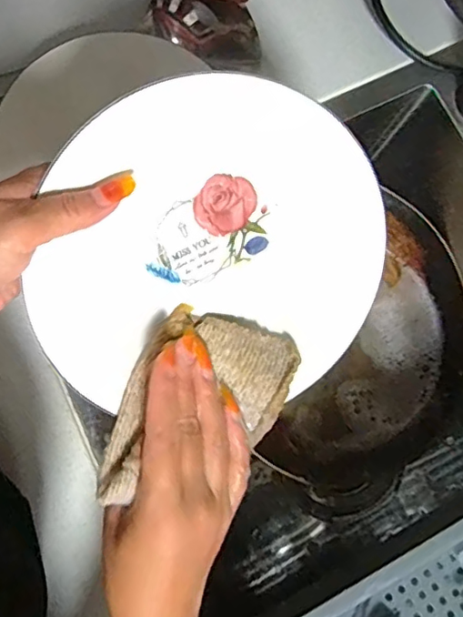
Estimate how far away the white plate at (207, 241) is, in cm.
31.1
